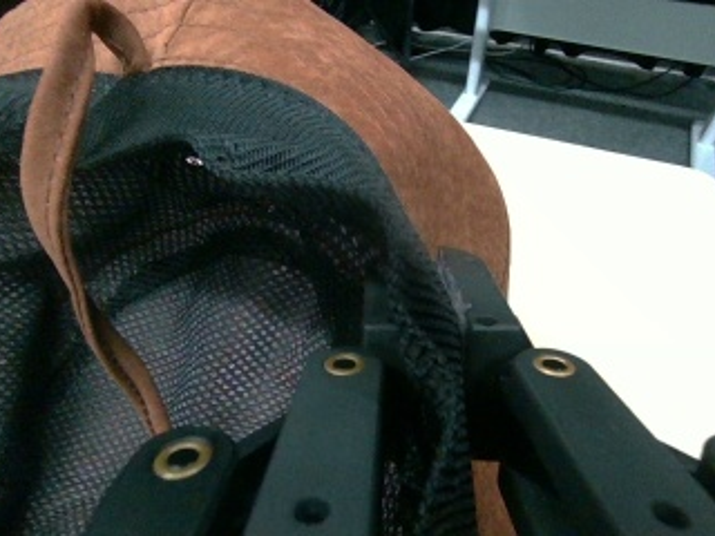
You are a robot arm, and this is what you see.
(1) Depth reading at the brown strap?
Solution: 9.1 cm
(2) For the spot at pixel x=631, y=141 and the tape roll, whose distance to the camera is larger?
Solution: No tape roll in view, so I can't say.
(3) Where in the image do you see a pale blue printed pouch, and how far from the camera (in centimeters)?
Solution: The camera can't see the pale blue printed pouch from here.
